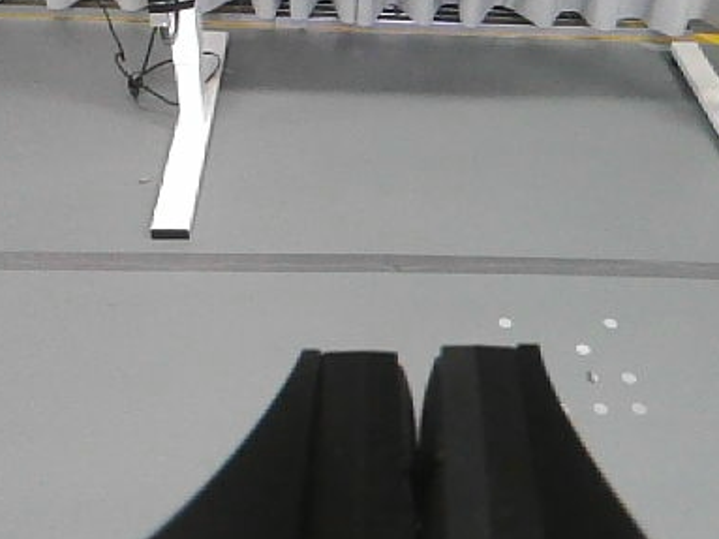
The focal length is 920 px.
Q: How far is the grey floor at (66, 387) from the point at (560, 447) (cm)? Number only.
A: 126
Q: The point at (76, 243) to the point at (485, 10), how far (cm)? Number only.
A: 105
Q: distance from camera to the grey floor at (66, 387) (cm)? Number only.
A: 129
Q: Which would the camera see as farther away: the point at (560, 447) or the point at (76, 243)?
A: point at (76, 243)
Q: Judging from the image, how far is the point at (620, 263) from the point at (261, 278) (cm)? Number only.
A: 58
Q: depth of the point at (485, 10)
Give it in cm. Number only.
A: 204
